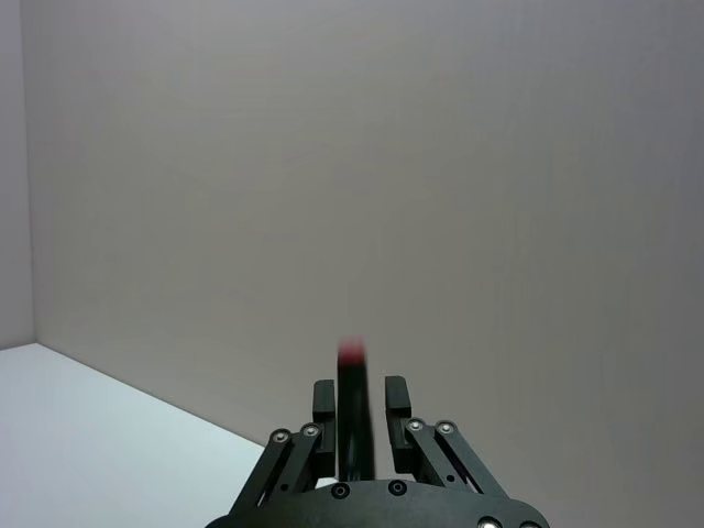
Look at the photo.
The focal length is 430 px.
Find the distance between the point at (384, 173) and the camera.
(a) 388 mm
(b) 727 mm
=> (a) 388 mm
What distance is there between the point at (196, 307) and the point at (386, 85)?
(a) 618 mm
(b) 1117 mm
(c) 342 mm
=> (c) 342 mm
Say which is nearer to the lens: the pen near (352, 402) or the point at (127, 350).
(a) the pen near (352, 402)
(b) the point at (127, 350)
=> (a) the pen near (352, 402)
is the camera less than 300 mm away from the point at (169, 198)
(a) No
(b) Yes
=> (a) No
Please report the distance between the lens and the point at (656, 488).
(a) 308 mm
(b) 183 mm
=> (a) 308 mm
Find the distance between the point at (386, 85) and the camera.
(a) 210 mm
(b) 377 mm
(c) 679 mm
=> (b) 377 mm
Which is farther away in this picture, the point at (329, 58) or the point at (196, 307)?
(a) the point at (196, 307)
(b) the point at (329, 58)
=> (a) the point at (196, 307)
